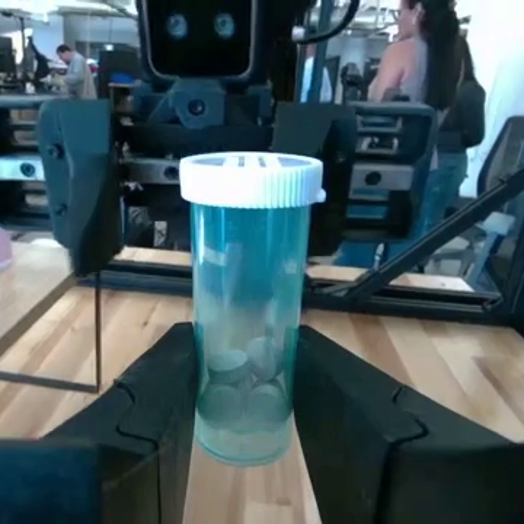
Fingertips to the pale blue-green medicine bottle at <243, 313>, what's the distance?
0.022 metres

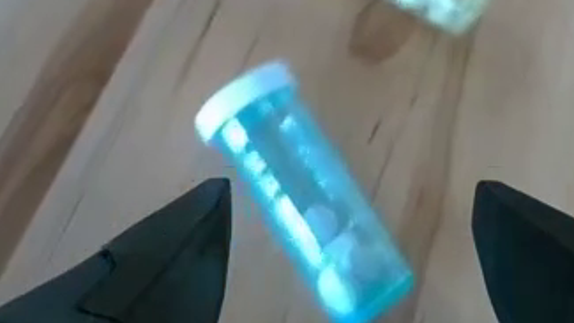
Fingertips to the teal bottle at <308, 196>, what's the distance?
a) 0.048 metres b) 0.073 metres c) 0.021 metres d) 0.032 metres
d) 0.032 metres

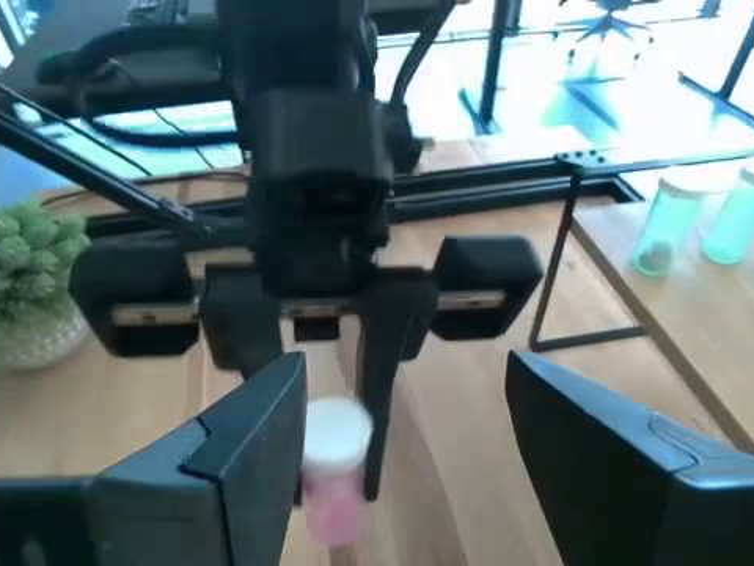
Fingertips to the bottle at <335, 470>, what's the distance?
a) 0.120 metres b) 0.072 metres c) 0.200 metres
b) 0.072 metres

